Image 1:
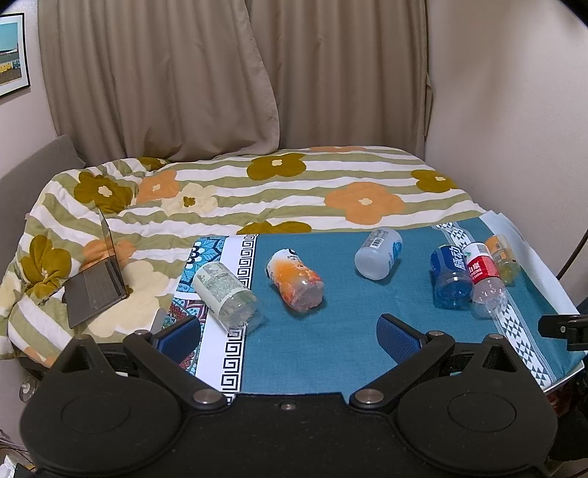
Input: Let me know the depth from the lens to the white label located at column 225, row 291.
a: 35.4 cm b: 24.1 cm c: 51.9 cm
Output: a
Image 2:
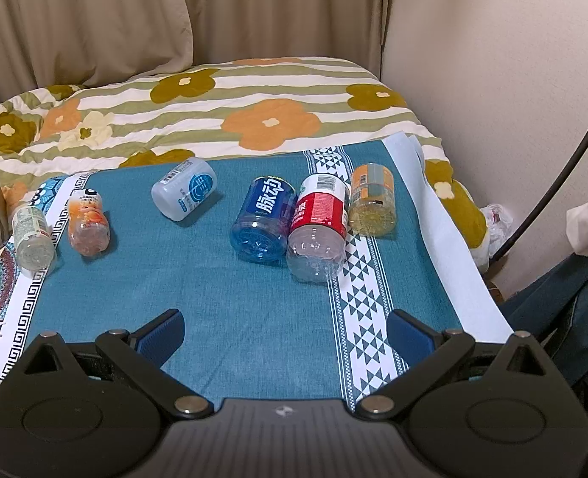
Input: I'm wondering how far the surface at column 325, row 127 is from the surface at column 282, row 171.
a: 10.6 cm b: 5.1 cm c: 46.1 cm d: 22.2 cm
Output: c
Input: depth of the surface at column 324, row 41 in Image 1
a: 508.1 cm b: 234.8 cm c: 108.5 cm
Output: c
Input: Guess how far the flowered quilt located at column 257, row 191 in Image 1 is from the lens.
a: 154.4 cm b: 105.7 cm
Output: b
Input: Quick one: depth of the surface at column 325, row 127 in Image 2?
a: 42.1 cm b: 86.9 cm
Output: b
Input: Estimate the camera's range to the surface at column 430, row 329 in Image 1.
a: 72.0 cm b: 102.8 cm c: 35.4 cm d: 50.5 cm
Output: c
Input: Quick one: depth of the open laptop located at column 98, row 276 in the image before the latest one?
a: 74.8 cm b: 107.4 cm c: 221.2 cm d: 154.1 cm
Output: a
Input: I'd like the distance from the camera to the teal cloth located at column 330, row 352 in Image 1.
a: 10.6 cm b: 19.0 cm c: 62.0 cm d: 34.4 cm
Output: d
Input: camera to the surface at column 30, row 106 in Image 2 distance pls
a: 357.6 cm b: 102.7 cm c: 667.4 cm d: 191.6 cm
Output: b
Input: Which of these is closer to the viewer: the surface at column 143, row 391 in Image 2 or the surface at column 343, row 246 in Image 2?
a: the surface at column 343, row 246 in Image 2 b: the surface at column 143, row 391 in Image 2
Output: b
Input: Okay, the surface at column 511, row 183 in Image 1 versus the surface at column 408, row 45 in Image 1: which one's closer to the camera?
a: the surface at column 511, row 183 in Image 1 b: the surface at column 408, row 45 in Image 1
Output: a
